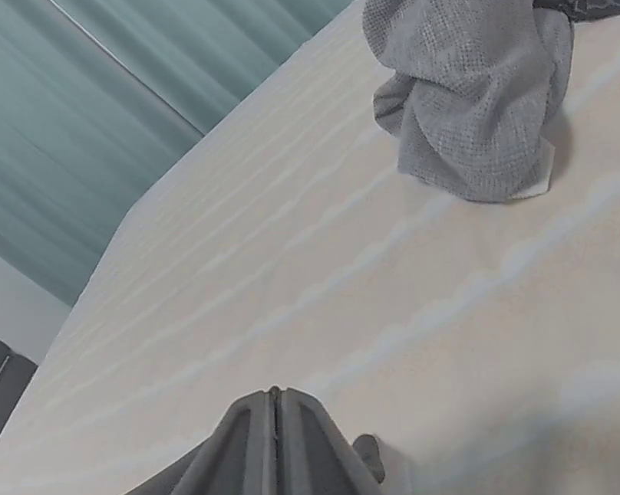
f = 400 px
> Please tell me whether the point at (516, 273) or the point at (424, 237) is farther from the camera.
It would be the point at (424, 237).
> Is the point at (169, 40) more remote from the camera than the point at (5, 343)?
No
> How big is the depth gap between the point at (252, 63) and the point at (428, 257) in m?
1.094 metres.
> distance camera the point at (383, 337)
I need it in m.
I'd say 0.235 metres.
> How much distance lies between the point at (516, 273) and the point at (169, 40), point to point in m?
Close to 1.467 metres.
